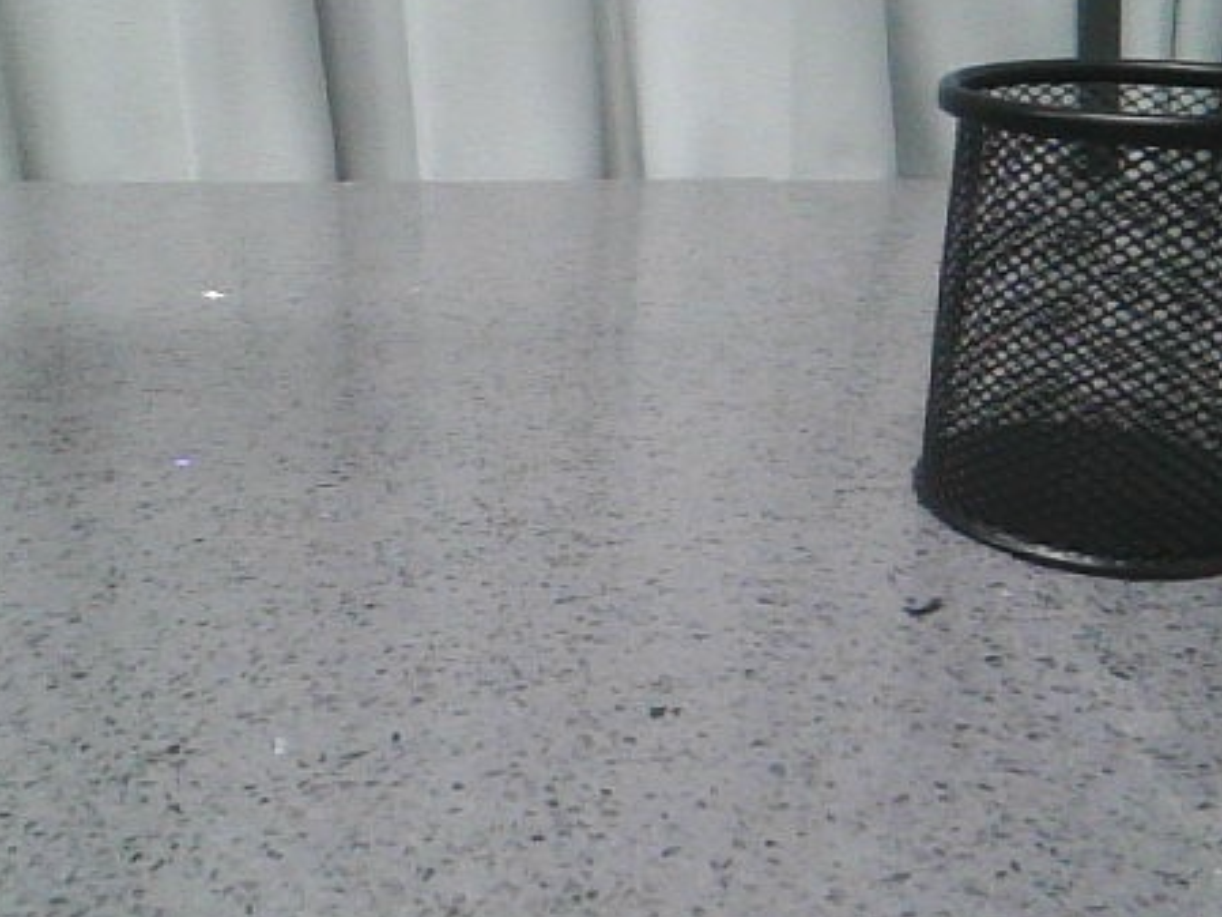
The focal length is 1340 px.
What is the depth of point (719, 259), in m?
0.690
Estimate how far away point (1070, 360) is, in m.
0.274
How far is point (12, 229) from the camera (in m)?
0.684
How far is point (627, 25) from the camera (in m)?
0.673
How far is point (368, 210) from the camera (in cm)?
72.3
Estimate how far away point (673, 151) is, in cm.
67.2
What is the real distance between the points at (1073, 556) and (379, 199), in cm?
51.3
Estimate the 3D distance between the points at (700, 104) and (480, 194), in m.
0.118
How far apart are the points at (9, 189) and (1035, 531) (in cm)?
57.4
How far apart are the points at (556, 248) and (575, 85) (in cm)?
8.1
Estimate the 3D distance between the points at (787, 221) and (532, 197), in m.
0.130
